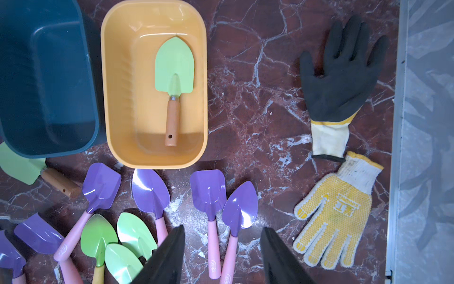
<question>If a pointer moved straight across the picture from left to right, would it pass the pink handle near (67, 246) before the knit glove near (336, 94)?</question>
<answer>yes</answer>
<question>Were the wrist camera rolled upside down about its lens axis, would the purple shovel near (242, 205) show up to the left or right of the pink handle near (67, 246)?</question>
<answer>left</answer>
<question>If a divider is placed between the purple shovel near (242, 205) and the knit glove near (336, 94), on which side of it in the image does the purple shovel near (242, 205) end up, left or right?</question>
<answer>left</answer>
